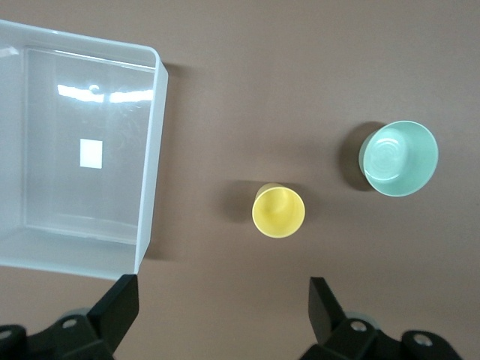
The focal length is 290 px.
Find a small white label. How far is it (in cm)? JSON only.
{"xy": [91, 148], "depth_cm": 47.3}
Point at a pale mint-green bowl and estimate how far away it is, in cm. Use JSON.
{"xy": [399, 155], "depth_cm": 49.7}
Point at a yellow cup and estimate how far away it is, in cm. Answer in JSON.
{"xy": [279, 208], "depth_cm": 50.4}
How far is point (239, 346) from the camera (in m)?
0.562
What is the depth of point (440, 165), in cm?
50.4
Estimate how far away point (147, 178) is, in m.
0.395
